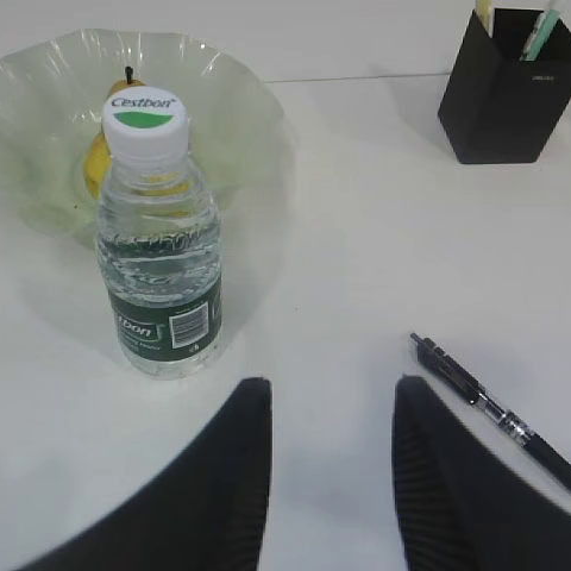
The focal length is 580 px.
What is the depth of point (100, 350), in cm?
35.6
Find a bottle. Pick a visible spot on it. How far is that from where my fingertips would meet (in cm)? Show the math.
Where the fingertips would meet: at (333, 420), depth ≈ 12.0 cm
Bottle: at (163, 238), depth ≈ 25.7 cm
Forward = object depth - fingertip depth = 25.7 - 12.0 = 13.7 cm
Right of the fingertips ≈ -7.2 cm
Down from the fingertips ≈ -4.4 cm
Distance = √(forward² + right² + down²) = √(13.7² + (-7.2)² + (-4.4)²) = 16.1 cm
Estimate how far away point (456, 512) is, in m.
0.073
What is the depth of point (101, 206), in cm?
25.8
